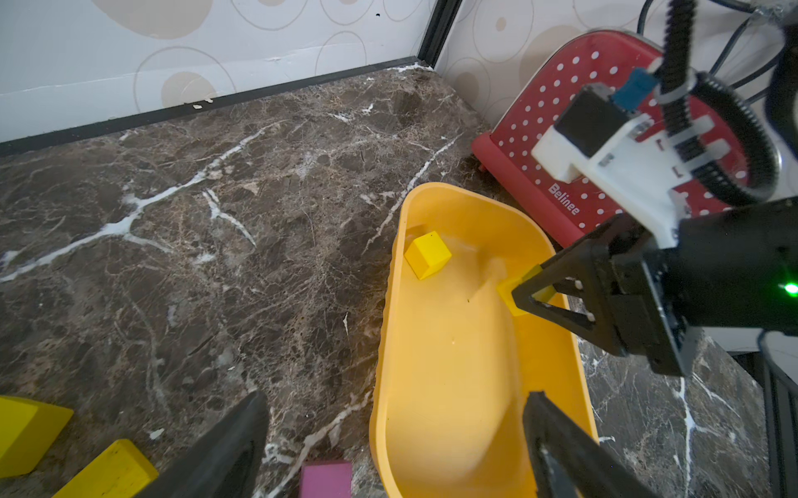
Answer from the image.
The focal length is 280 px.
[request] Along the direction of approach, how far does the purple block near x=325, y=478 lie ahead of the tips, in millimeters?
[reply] 29
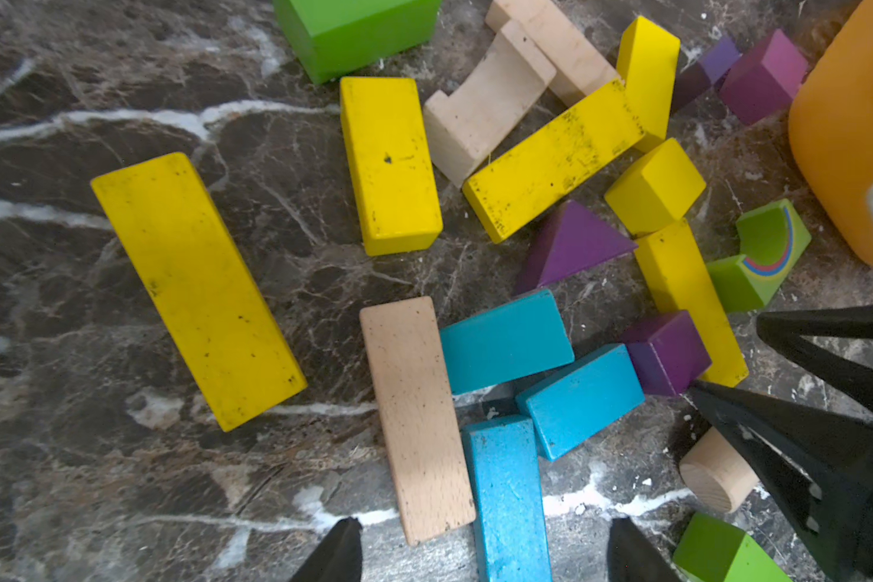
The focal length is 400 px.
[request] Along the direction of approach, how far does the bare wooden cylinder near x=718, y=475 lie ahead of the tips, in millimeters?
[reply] 76
